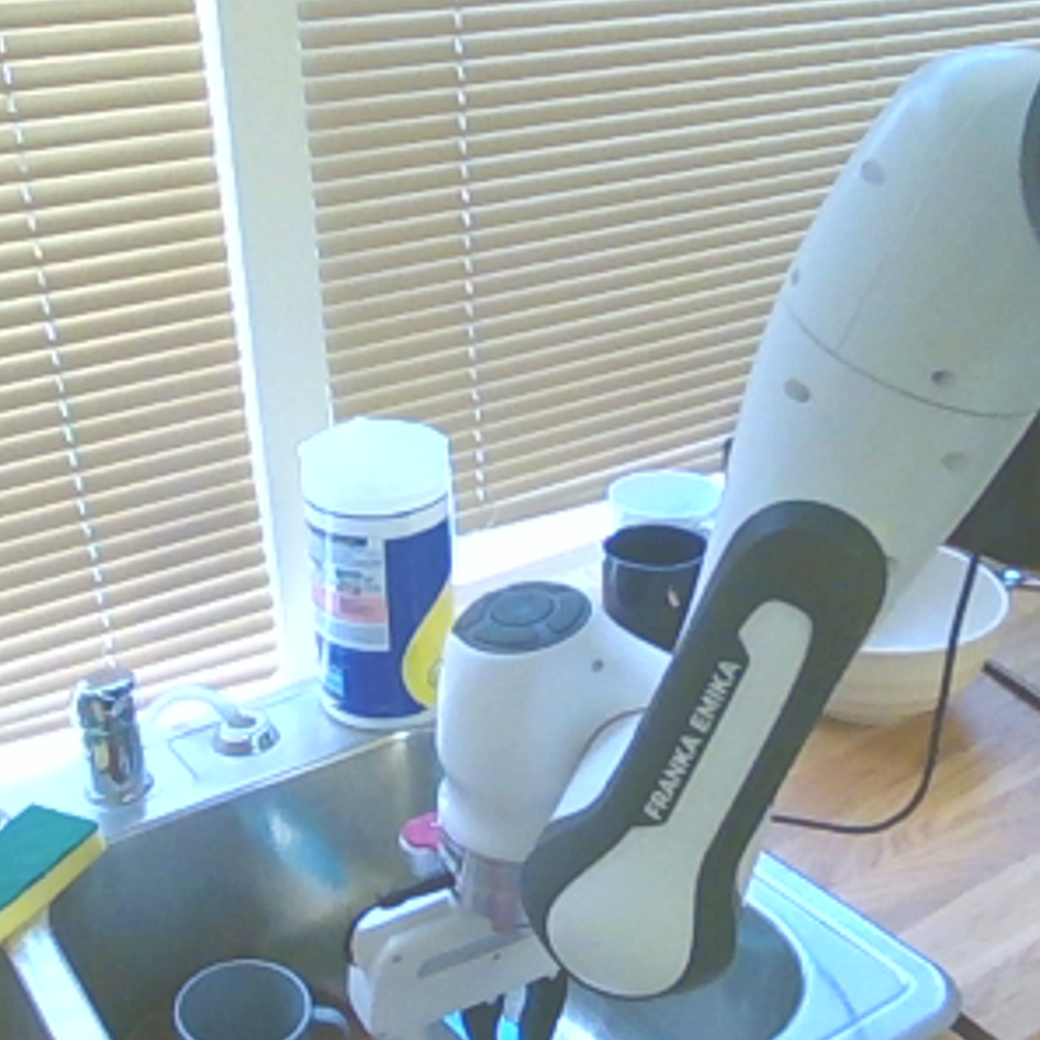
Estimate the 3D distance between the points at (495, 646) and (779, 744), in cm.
16.9
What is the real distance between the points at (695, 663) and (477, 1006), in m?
0.36
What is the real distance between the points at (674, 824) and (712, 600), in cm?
9.9
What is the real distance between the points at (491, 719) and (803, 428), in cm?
23.4
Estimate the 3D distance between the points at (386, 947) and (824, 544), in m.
0.35
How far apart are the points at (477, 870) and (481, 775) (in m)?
0.07
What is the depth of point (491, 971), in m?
0.78
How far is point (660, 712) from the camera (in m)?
0.54
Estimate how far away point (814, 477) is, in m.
0.51
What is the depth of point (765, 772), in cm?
53.6
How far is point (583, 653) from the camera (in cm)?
66.0
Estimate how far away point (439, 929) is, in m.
0.74
